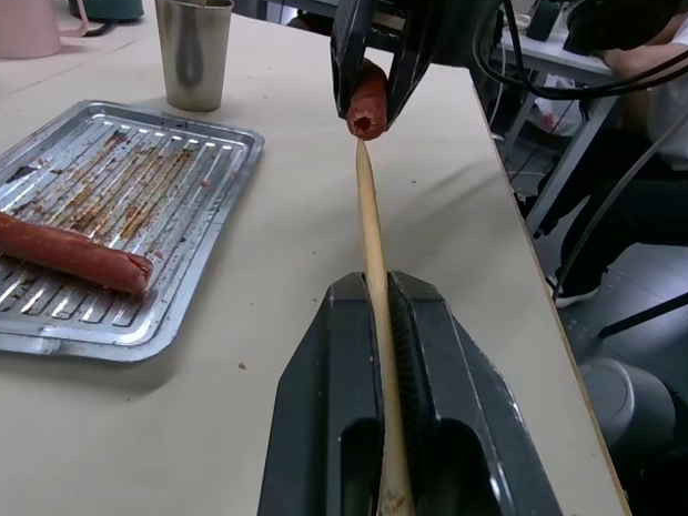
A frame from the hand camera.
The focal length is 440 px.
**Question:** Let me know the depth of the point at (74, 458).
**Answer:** 14.4cm

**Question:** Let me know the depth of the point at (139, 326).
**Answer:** 18.5cm

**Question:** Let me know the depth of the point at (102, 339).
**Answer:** 17.5cm

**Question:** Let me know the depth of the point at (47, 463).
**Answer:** 14.1cm

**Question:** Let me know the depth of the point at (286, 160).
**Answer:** 34.4cm

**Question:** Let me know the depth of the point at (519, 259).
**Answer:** 30.4cm

